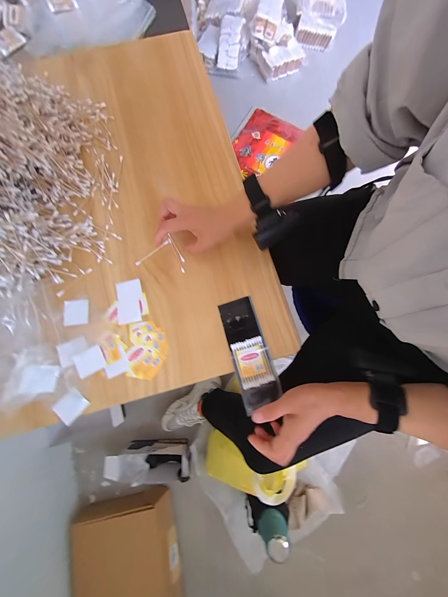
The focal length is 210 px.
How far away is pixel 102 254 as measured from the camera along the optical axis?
0.379 metres

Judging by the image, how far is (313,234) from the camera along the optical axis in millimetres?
392

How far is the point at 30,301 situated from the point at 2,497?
4.679 feet

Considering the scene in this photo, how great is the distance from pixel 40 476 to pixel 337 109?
6.166ft

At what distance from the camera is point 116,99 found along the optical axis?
47.1 cm

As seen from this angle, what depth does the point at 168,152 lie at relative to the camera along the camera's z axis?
0.446m

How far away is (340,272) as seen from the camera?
33.9cm

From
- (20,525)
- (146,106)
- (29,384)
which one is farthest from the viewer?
(20,525)

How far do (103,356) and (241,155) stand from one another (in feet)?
3.694

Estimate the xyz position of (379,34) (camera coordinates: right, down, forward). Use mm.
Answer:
(133, -226, 177)

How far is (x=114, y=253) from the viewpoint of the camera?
381 mm

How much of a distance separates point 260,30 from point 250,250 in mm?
1472

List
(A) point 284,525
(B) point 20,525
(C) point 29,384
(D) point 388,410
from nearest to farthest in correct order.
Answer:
1. (D) point 388,410
2. (C) point 29,384
3. (A) point 284,525
4. (B) point 20,525

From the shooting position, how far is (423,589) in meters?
0.728

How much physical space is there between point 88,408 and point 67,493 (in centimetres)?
132.7

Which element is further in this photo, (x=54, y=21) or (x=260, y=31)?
(x=260, y=31)

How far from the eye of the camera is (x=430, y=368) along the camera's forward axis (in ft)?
0.879

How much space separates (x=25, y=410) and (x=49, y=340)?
106mm

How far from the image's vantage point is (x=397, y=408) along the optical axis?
0.247m

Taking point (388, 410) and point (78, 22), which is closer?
point (388, 410)

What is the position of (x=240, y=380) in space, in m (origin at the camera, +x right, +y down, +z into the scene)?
(0.027, 0.133, 0.336)

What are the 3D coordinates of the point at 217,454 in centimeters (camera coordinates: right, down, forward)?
(-2.0, 47.5, 63.1)
